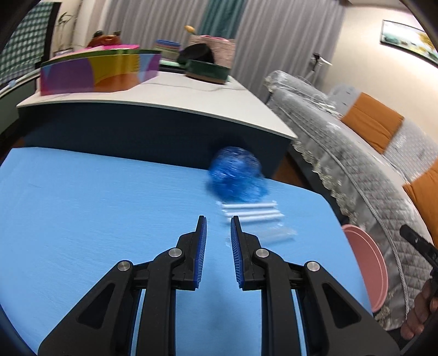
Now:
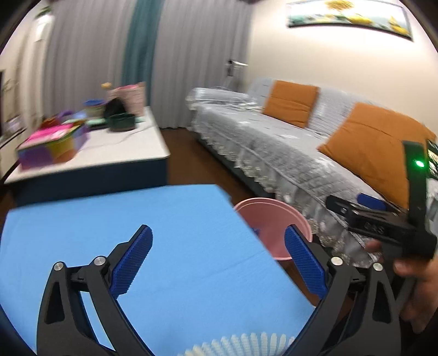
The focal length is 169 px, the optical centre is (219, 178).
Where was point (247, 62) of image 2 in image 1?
[331, 63]
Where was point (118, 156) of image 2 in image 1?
[213, 107]
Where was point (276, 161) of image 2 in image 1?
[363, 183]
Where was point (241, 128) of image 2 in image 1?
[331, 130]
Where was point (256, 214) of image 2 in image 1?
hidden
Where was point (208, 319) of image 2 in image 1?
out of view
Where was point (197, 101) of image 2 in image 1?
[277, 84]
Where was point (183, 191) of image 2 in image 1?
[292, 195]
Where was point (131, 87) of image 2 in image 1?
[221, 39]
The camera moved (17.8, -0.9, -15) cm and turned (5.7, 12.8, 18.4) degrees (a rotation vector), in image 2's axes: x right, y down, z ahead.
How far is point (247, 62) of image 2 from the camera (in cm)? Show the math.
In image 1: (331, 63)
Lens distortion: too large to triangulate
Estimated depth ≈ 203.9 cm
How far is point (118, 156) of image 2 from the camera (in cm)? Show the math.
In image 1: (213, 107)
Lens distortion: too large to triangulate
Estimated depth ≈ 39.0 cm
